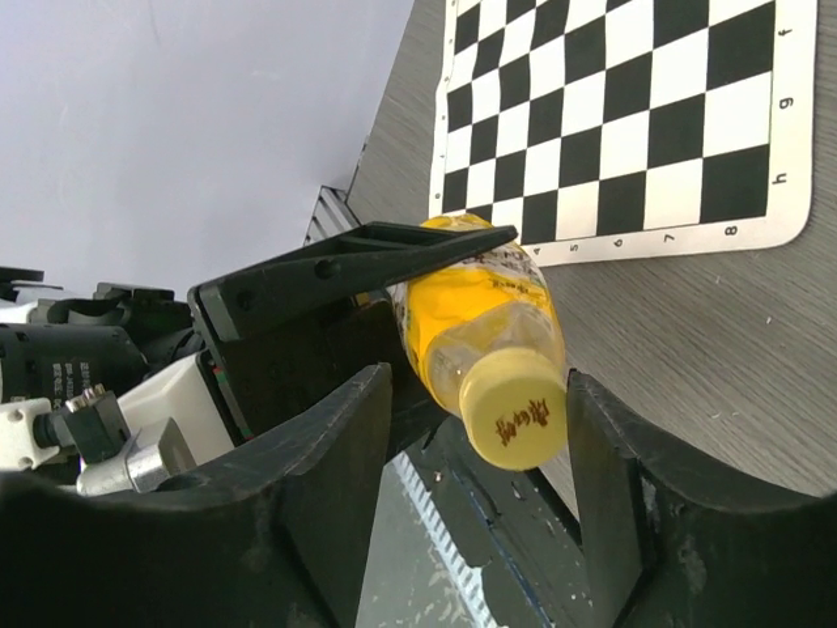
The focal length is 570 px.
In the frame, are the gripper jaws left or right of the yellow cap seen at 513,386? left
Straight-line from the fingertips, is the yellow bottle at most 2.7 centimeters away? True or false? False
